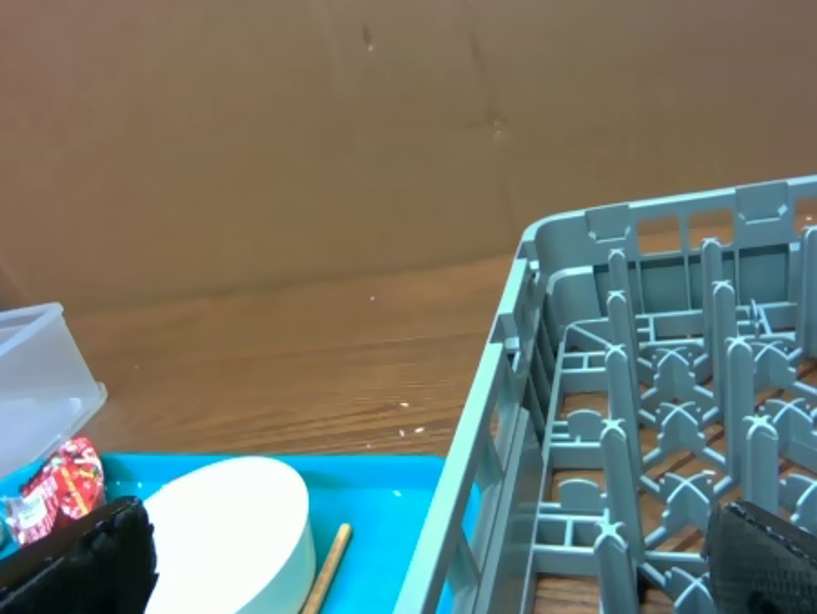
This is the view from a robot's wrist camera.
Operator: Along the gripper's pointing direction, how far is the fingertip plane from the bowl at pixel (227, 534)?
Robot: The axial distance from the jaws to the bowl at pixel (227, 534) is 15.7 centimeters.
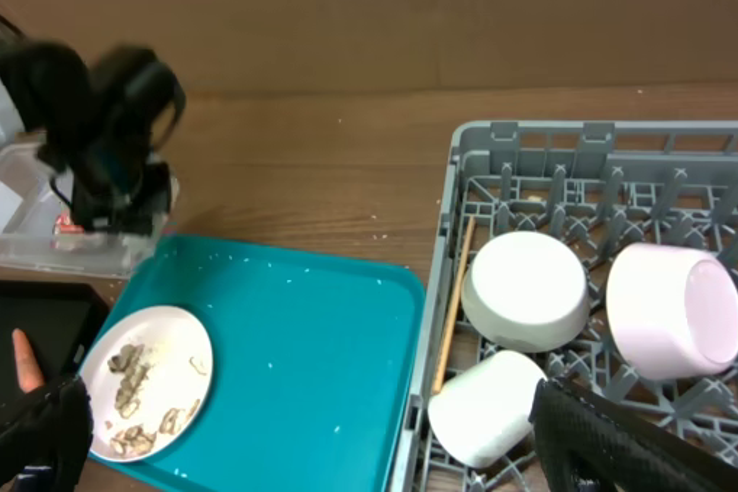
Operator: Along the gripper's pointing direction, how far is the fingertip plane from the wooden stick at pixel (453, 306)?
Robot: The axial distance from the jaws to the wooden stick at pixel (453, 306) is 32.8 centimeters.
